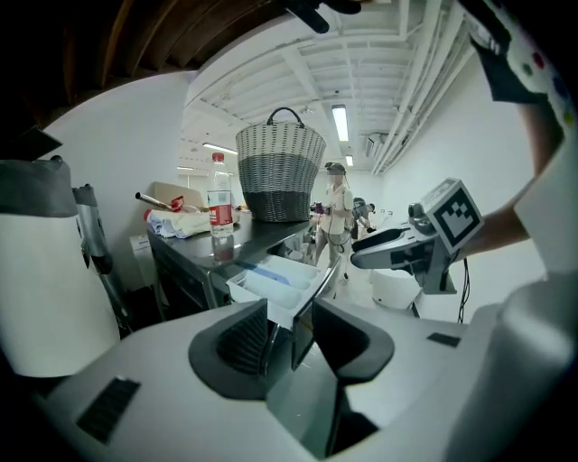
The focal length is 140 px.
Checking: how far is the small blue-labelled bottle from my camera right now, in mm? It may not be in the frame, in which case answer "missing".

missing

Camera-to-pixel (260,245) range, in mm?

310

